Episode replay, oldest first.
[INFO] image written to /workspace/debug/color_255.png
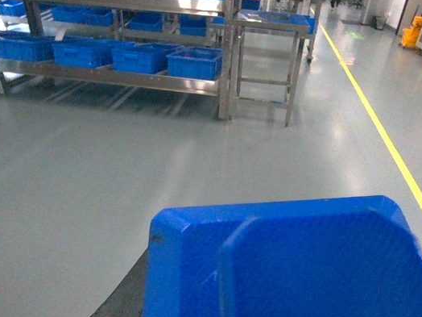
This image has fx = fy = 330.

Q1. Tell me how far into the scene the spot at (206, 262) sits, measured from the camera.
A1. about 6.7 centimetres

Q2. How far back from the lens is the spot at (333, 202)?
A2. about 6.3 centimetres

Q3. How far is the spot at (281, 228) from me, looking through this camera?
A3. about 5.8 centimetres

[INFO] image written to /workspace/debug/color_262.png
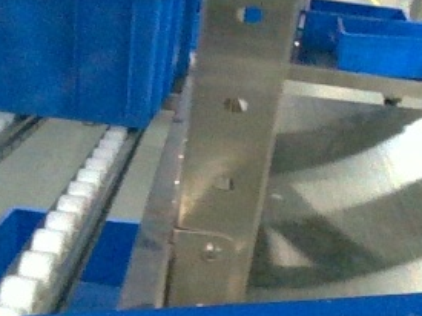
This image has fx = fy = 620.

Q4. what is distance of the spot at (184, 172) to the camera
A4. about 36.3 centimetres

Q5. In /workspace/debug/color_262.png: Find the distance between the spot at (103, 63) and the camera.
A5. about 70.2 centimetres

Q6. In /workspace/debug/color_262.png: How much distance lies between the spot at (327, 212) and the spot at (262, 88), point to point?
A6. about 37.9 centimetres

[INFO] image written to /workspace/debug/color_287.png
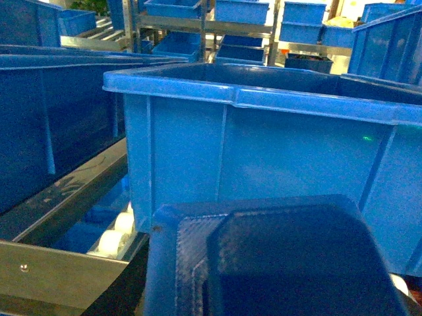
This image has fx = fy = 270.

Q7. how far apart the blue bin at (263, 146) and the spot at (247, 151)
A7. about 1.5 centimetres

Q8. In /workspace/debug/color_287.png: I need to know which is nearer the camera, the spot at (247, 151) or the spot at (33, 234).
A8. the spot at (247, 151)

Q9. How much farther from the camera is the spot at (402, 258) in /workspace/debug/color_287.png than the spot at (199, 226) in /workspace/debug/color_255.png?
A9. 19.6 centimetres

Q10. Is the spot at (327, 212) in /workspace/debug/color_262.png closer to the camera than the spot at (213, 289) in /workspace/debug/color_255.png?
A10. no

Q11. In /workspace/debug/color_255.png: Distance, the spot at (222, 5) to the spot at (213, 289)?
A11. about 231.3 centimetres

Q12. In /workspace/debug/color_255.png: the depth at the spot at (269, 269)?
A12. about 5.5 centimetres

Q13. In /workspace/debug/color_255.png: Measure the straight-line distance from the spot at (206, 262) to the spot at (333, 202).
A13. about 2.8 centimetres

